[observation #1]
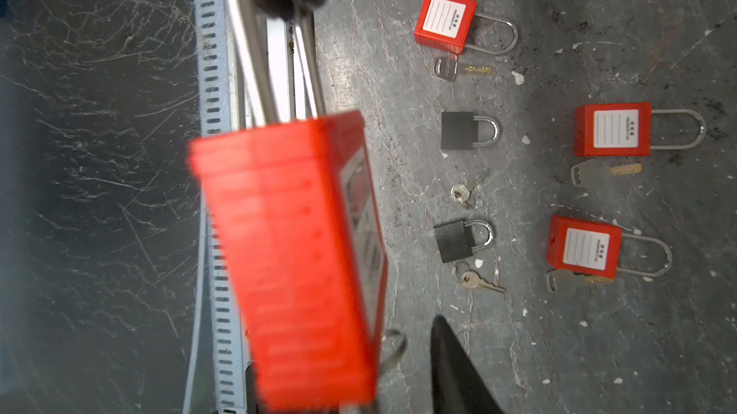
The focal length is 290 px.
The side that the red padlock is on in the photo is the right.
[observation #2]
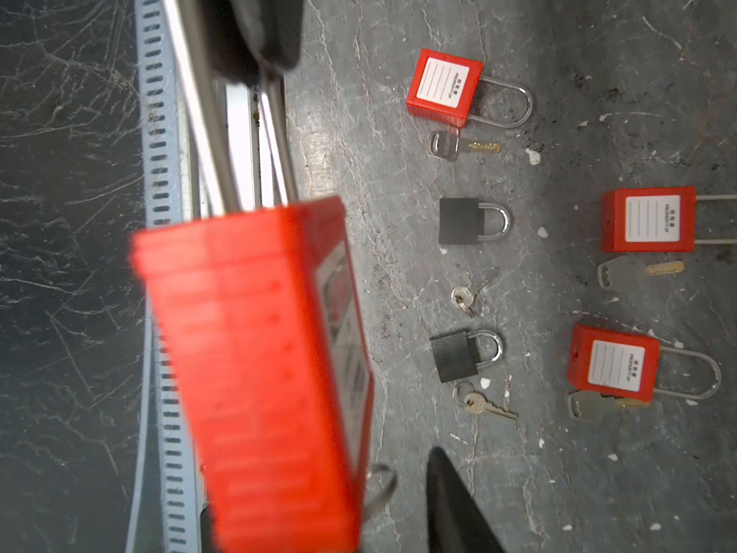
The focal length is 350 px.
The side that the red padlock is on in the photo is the right.
